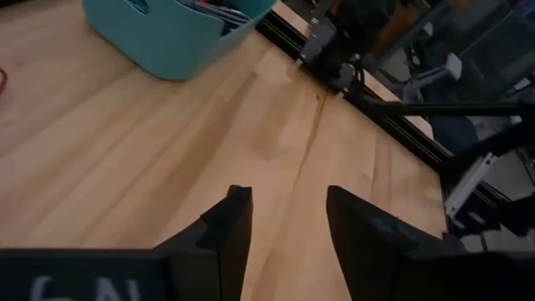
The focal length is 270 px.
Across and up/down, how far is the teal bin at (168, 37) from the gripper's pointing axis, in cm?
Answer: 11.8 cm left and 7.4 cm up
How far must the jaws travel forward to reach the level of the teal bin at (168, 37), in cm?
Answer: Approximately 21.4 cm
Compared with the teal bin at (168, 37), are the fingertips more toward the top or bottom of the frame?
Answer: Bottom
